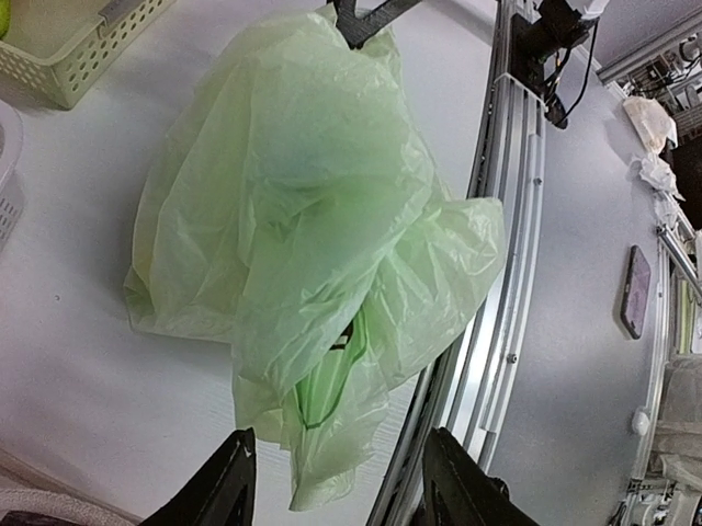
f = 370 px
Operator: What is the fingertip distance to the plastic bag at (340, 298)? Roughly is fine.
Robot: About 4 cm.
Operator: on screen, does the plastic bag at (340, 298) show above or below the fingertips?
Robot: Above.
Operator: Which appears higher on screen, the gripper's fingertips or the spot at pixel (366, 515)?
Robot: The gripper's fingertips.
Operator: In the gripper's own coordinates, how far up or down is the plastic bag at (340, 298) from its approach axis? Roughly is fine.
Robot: 3 cm up.
